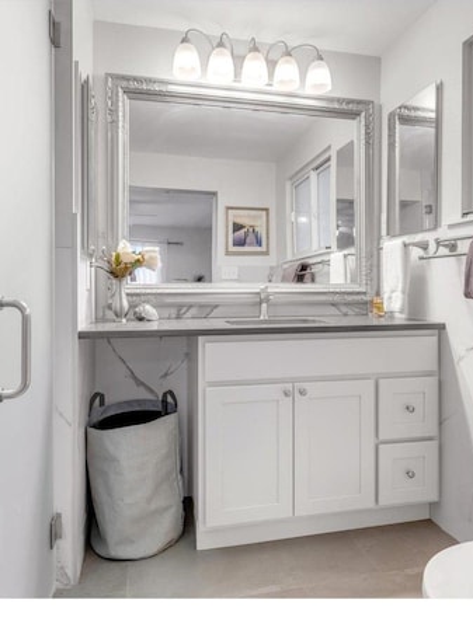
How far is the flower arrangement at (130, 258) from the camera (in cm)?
184.3
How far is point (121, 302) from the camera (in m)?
1.860
